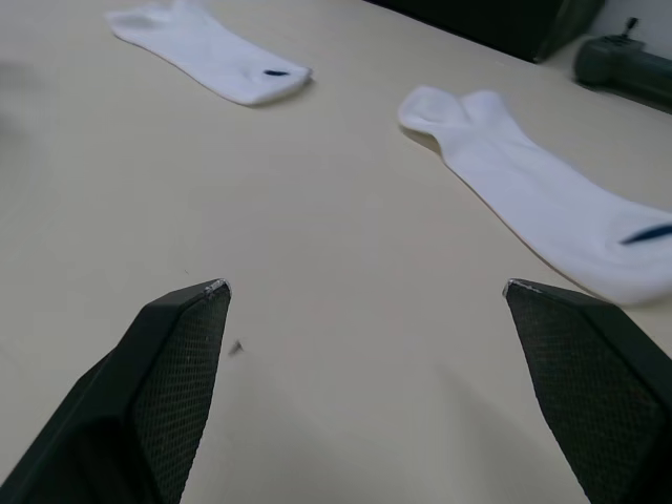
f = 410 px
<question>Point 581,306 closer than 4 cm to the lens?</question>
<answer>No</answer>
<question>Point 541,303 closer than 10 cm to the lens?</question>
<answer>Yes</answer>
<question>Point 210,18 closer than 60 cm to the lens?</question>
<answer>Yes</answer>
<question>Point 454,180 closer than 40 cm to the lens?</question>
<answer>Yes</answer>
